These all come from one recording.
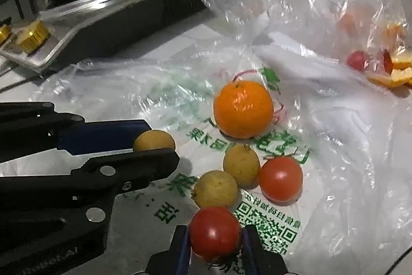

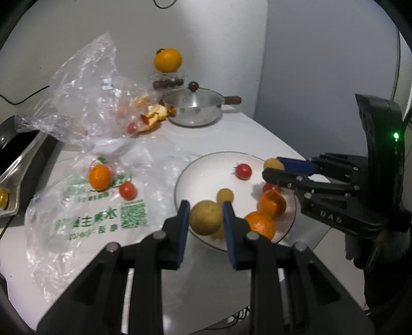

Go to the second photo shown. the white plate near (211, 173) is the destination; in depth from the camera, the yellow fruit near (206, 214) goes farther
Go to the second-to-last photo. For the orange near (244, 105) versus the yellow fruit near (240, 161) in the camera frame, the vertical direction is up.
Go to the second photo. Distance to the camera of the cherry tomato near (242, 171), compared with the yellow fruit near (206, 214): farther.
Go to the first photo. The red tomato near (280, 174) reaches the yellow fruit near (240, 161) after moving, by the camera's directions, 2.4 centimetres to the left, 0.8 centimetres up and 0.9 centimetres forward.
